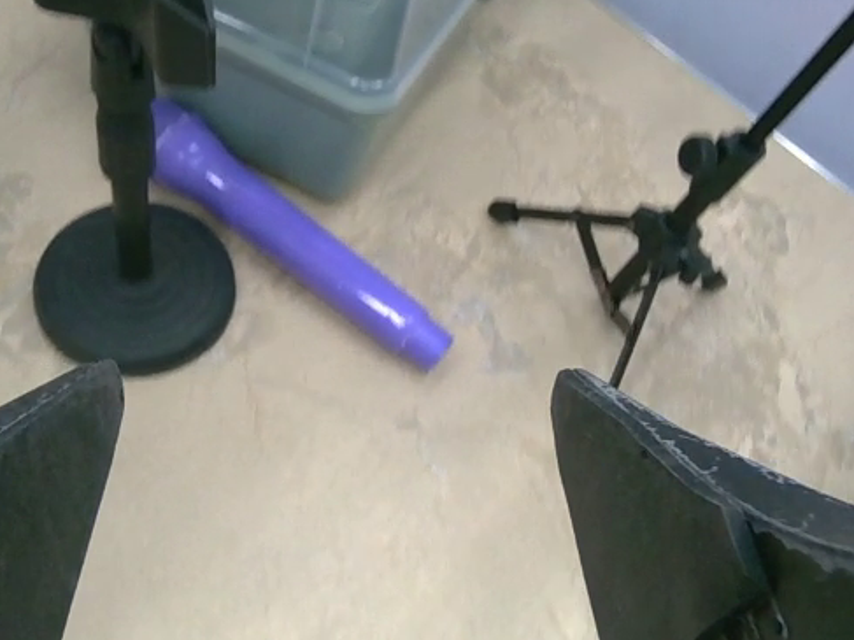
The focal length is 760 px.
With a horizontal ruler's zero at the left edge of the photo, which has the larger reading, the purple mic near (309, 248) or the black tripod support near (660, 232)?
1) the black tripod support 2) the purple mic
1) the black tripod support
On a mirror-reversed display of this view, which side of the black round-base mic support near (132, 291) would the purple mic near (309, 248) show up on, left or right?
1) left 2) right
1) left
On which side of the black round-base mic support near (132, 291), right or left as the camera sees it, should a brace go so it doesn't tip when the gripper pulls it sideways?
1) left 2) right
2) right
